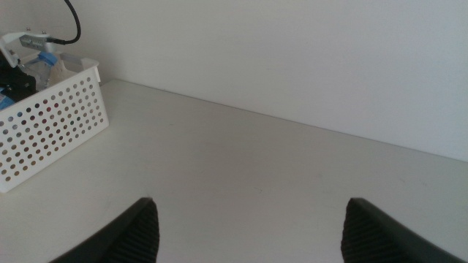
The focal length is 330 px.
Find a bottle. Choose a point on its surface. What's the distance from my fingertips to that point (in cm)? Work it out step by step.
Where the fingertips would meet: pixel (249, 222), depth: about 11.9 cm
Bottle: pixel (38, 68), depth: about 59.8 cm
Forward = object depth - fingertip depth = 59.8 - 11.9 = 47.9 cm
Right of the fingertips: about -35.1 cm
Down from the fingertips: about -14.9 cm
Total distance = sqrt(forward^2 + right^2 + down^2) = sqrt(47.9^2 + (-35.1)^2 + (-14.9)^2) = 61.2 cm
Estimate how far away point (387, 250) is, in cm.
8.8
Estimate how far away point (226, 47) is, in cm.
67.5
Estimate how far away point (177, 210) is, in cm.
51.8
